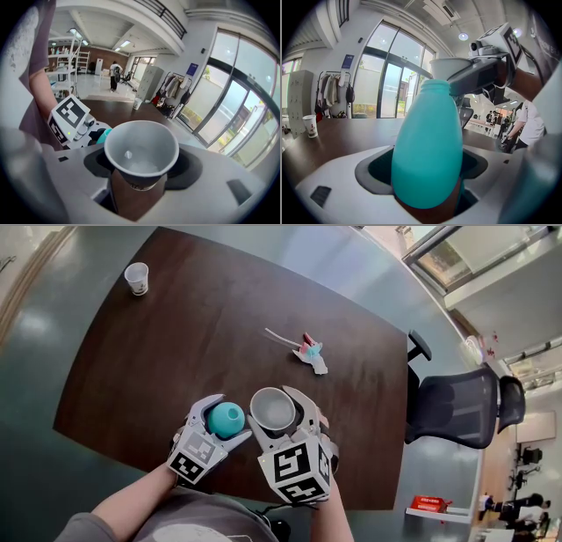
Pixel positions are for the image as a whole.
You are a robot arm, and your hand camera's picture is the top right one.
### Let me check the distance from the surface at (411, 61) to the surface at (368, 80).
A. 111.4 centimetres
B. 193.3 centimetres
B

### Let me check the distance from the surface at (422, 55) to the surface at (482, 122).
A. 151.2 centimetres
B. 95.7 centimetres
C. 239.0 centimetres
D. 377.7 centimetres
D

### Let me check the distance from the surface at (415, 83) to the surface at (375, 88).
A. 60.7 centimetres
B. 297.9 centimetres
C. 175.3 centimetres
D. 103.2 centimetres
C

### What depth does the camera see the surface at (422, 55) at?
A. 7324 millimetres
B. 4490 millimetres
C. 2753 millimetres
C

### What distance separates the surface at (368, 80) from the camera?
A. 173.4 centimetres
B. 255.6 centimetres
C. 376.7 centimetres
A

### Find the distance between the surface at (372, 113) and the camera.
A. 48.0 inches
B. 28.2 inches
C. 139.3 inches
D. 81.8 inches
D

